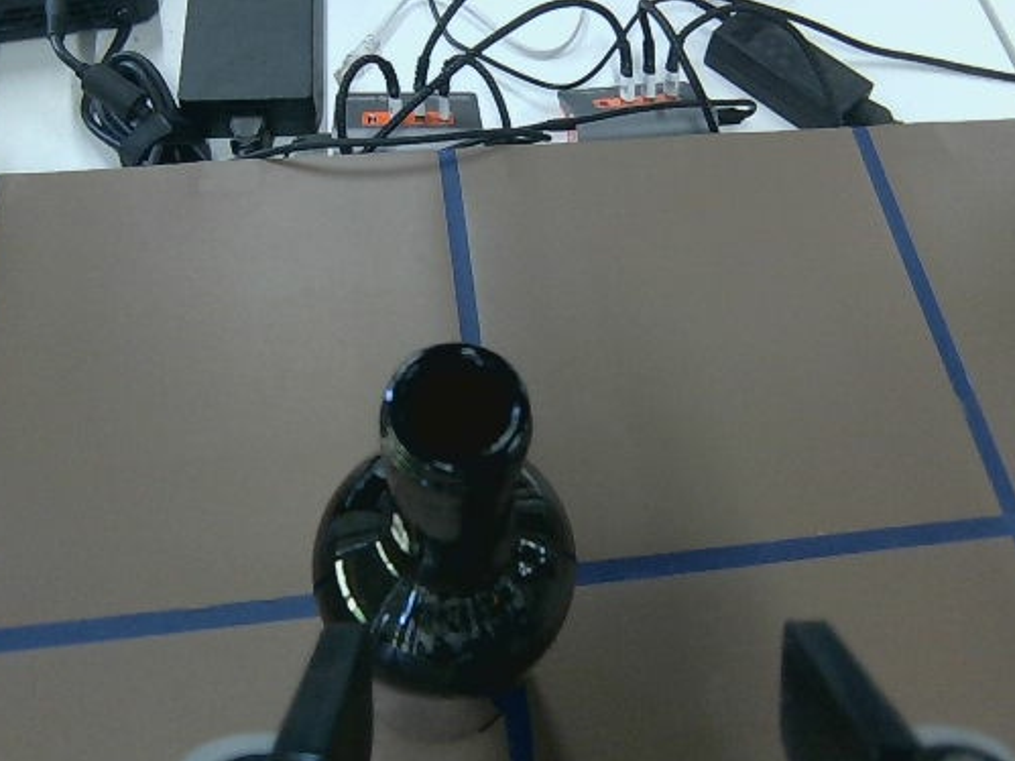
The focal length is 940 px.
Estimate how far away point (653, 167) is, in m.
0.527
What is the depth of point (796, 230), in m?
0.511
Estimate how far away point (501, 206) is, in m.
0.507
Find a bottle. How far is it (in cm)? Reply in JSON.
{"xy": [442, 548], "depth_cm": 20.3}
